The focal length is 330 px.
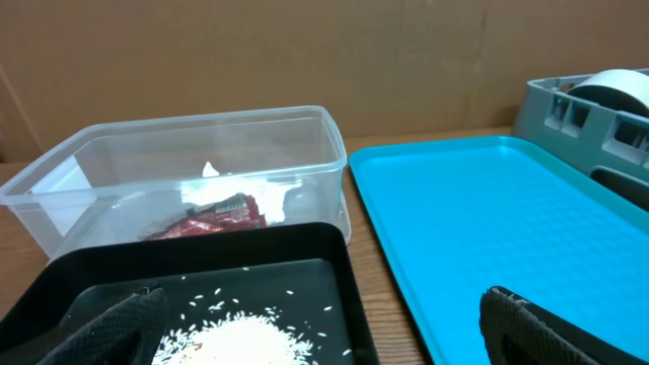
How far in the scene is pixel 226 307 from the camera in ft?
0.960

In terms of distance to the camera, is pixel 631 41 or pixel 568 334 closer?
pixel 568 334

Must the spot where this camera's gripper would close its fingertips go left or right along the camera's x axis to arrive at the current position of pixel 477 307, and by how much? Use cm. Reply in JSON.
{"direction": "right", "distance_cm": 13.2}

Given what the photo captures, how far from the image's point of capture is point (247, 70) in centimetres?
55.2

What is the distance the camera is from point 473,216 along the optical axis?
39.5 centimetres

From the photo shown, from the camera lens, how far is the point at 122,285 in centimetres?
32.0

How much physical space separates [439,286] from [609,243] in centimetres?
20.2

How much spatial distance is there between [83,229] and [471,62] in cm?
61.4

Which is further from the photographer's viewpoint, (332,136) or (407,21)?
(407,21)

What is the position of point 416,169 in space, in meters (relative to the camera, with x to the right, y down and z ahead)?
(0.137, -0.021, 0.499)

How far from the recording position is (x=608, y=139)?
416 millimetres

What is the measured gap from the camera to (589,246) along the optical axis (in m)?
0.342

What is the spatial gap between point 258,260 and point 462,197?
274mm

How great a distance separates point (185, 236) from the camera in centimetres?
31.3

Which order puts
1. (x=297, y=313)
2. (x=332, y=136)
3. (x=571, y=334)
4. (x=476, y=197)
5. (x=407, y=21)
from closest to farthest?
(x=571, y=334) → (x=297, y=313) → (x=332, y=136) → (x=476, y=197) → (x=407, y=21)

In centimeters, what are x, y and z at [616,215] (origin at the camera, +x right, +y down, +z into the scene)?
(34.3, 3.8, 38.4)

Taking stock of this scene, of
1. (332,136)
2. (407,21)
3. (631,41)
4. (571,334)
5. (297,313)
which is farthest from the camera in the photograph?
(631,41)

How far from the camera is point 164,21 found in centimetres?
50.5

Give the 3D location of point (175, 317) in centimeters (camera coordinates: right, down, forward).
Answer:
(-13.0, 11.7, 28.5)

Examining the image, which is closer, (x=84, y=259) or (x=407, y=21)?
(x=84, y=259)

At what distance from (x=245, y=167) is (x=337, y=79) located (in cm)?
22.9

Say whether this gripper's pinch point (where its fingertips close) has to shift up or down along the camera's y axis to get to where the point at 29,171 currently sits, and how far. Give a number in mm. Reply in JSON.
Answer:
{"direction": "up", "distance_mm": 45}

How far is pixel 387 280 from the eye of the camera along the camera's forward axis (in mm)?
317

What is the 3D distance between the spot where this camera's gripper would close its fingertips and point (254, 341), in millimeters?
200

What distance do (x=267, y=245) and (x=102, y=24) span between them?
45.0cm

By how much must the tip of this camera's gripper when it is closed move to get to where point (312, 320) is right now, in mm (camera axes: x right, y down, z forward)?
(-10, 83, 183)

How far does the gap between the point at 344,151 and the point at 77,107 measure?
20.02 inches
